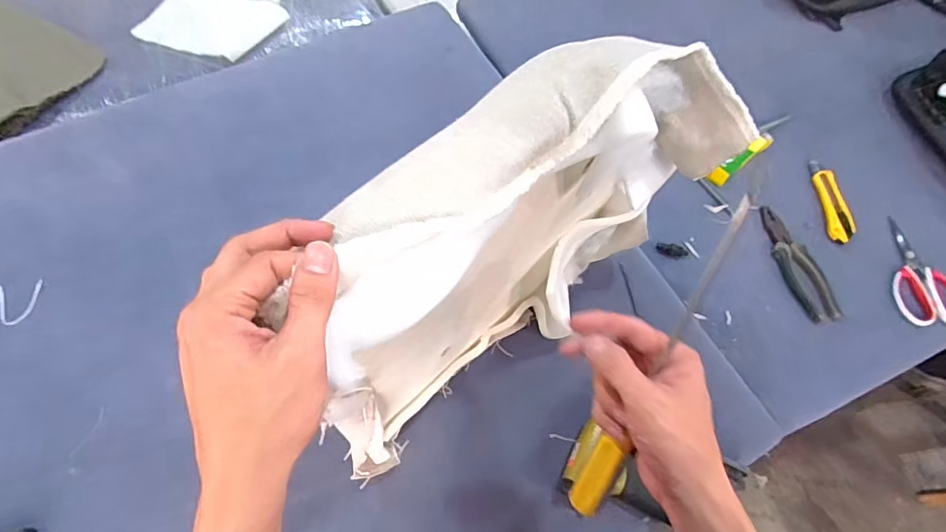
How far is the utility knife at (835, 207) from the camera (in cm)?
81.5
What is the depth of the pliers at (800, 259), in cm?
75.8
